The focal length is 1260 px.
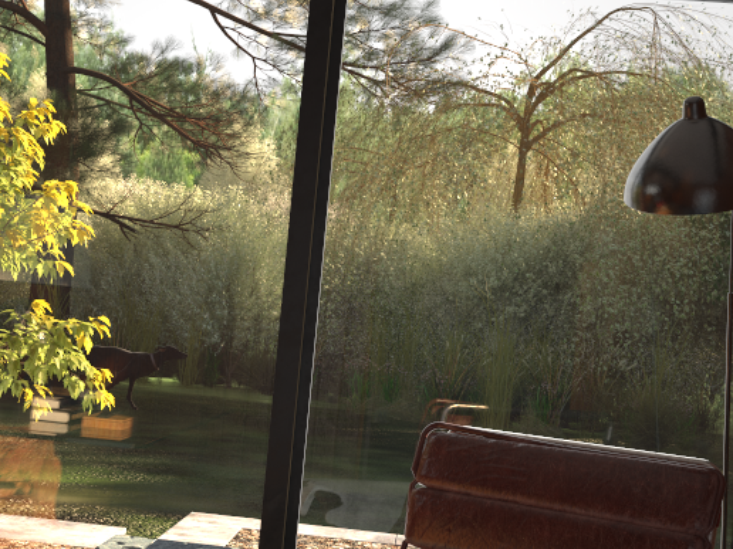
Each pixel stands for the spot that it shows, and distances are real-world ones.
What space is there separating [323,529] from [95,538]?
20.7 inches

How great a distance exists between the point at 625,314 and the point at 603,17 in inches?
26.7

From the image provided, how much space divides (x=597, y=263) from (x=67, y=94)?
1285 millimetres

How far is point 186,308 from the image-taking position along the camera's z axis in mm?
2889

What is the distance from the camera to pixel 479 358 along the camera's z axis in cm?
289

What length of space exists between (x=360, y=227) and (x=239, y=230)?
0.92 ft

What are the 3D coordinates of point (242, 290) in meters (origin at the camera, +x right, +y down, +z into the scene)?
(-0.29, 0.04, 2.88)

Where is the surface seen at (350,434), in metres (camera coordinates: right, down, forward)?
(-0.04, 0.37, 2.90)

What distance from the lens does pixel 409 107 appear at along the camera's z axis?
2.93 metres

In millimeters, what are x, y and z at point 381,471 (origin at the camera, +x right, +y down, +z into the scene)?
(34, 455, 2894)

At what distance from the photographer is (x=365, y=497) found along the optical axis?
2893 mm

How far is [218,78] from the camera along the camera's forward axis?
2.91 m

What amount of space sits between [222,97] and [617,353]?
1077 millimetres

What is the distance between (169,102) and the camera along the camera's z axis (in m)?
2.91

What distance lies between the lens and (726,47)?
2896 mm

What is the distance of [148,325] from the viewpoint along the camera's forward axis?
289 centimetres

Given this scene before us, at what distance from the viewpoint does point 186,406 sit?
2.88m

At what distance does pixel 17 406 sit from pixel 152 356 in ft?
1.12
